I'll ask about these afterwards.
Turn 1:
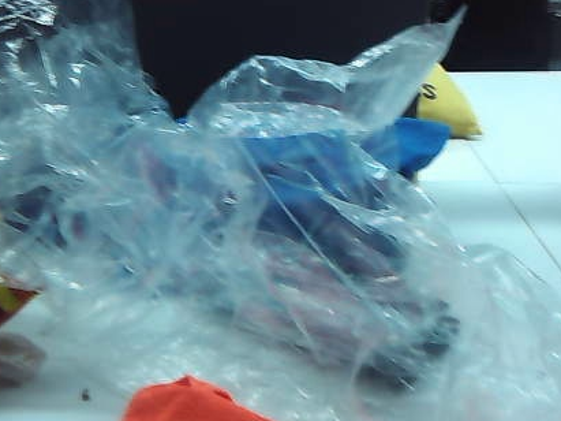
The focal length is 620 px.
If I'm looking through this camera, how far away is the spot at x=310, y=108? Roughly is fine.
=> 336 mm
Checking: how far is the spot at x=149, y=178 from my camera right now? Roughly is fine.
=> 373 mm
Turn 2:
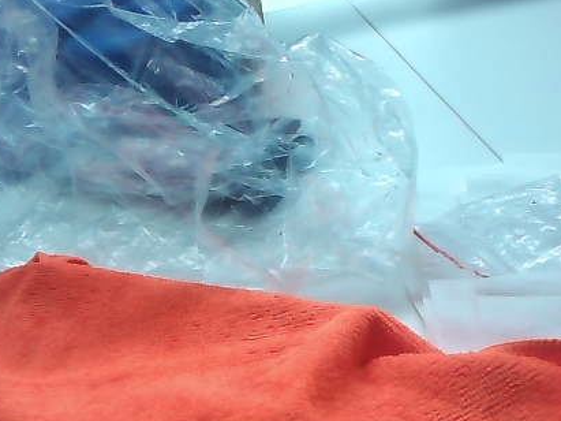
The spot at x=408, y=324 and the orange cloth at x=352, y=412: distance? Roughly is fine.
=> 75 mm
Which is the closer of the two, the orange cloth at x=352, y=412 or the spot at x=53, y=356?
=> The orange cloth at x=352, y=412
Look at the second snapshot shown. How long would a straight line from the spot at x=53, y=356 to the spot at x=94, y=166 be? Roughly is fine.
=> 141 mm
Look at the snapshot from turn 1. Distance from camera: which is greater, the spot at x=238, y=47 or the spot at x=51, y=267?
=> The spot at x=238, y=47
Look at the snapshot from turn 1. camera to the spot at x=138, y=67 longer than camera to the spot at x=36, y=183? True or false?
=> True
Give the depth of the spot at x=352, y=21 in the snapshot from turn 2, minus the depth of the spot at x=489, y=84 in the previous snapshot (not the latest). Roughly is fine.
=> -634 mm
